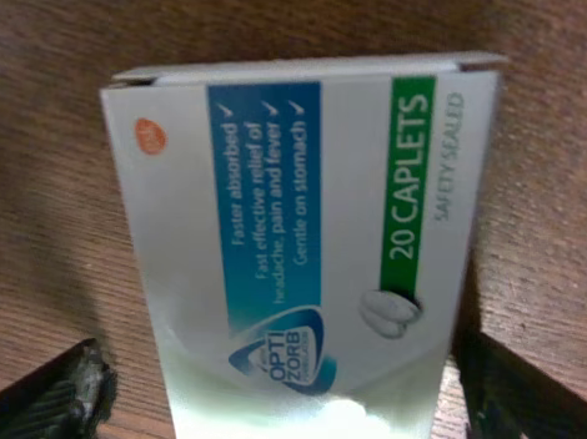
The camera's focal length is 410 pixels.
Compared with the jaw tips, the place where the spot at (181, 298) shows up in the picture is higher.
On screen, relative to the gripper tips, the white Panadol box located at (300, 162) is higher.
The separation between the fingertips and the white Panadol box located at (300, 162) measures 0.059 m.
